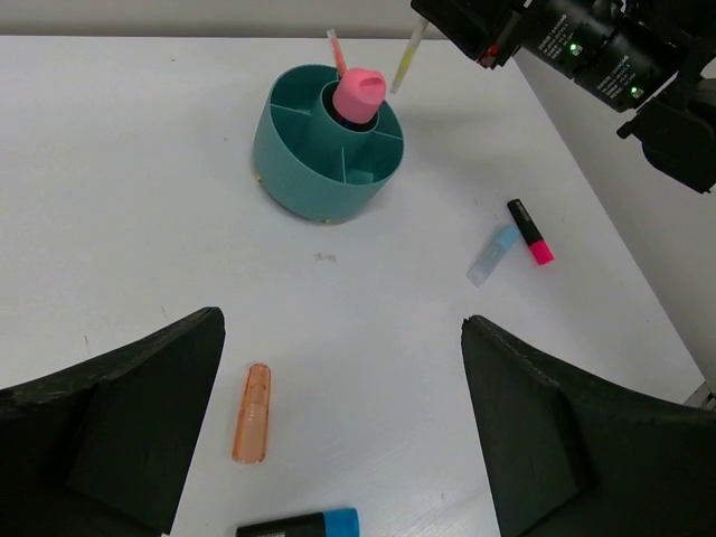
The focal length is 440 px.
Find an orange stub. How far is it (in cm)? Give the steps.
Location: (252, 413)
Edge pixels: (247, 464), (257, 363)
Size in pixels = √((257 - 247)² + (464 - 363)²) = 101 px
Physical size ≈ 8.5 cm
Distance from the camera = focal length · physical size / size in pixels = 440 · 8.5 / 101 = 37.0 cm
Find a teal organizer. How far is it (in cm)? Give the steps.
Location: (314, 180)
Edge pixels: (264, 106), (381, 186)
Size in pixels = √((381 - 264)² + (186 - 106)²) = 142 px
Physical size ≈ 13.3 cm
Distance from the camera = focal length · physical size / size in pixels = 440 · 13.3 / 142 = 41.2 cm
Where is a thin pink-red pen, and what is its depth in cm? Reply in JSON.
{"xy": [336, 49], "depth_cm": 45.6}
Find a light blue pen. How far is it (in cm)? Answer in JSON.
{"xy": [492, 253], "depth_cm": 59.1}
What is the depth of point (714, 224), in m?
0.692
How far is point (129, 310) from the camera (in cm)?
38.1
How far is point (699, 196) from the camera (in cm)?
69.8
